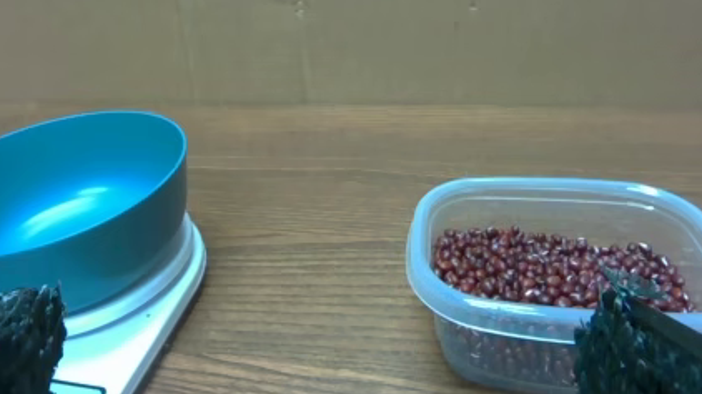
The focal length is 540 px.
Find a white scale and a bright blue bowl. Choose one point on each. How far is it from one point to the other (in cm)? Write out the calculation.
White scale: at (122, 329), depth ≈ 31.5 cm
Bright blue bowl: at (52, 210), depth ≈ 39.5 cm
Offset across the image ≈ 10.0 cm
Depth offset = 39.5 - 31.5 = 8.0 cm
Straight-line distance = √(offset across the image² + depth offset²) = √(10.0² + 8.0²) = 12.8 cm
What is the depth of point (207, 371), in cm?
31.0
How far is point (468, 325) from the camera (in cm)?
25.0
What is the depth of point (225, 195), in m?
0.48
